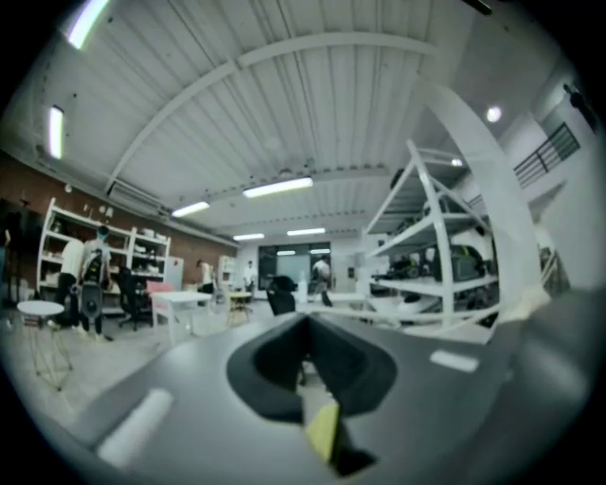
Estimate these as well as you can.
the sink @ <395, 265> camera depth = Not found.
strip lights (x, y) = <276, 187>
